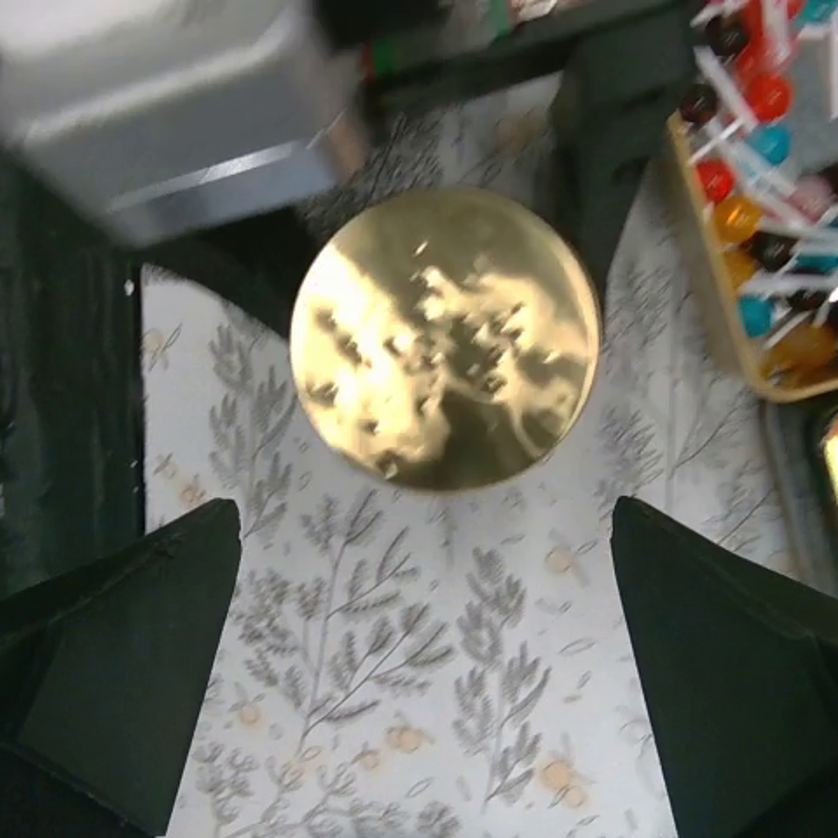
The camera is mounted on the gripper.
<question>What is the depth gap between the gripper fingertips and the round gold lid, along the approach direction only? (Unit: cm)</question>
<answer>6 cm</answer>
